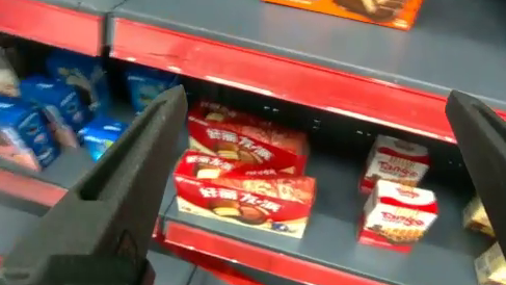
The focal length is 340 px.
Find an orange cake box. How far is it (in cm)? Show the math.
Pixel: (401, 208)
Opposite edges: (363, 209), (431, 224)
Apparent size = √((431 − 363)² + (224 − 209)²) = 70 px
Physical size ≈ 11.7 cm
Distance from the camera = focal length × physical size / apparent size = 340 × 11.7 / 70 = 56.8 cm
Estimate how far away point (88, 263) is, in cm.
6.4
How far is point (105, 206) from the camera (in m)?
0.07
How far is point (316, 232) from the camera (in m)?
0.63
